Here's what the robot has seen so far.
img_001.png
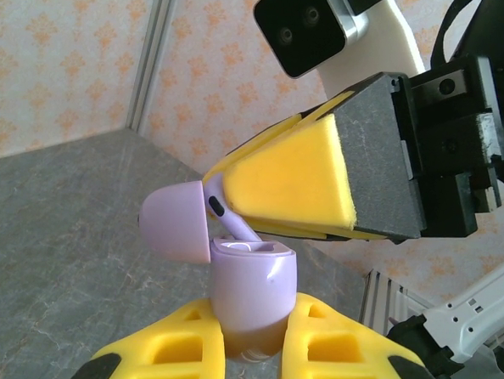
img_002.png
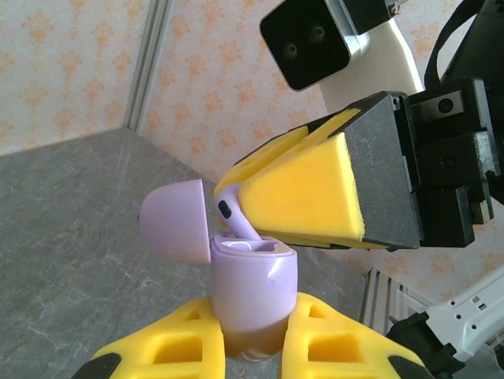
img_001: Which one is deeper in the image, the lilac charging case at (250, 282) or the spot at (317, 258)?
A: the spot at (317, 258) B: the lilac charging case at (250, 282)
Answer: A: the spot at (317, 258)
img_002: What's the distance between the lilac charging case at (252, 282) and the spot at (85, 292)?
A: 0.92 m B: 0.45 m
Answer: B: 0.45 m
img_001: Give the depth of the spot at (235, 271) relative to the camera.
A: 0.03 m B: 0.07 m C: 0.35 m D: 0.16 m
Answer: B: 0.07 m
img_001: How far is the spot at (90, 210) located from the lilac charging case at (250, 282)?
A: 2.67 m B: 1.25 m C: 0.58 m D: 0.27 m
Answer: C: 0.58 m
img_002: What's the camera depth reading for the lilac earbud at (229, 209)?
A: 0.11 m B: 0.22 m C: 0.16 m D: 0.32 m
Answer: A: 0.11 m
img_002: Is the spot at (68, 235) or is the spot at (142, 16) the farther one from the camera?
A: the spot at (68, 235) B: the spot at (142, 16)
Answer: B: the spot at (142, 16)
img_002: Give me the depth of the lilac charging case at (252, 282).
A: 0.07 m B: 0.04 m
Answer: A: 0.07 m
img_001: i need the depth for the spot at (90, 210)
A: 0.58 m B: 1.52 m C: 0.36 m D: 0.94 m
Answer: A: 0.58 m
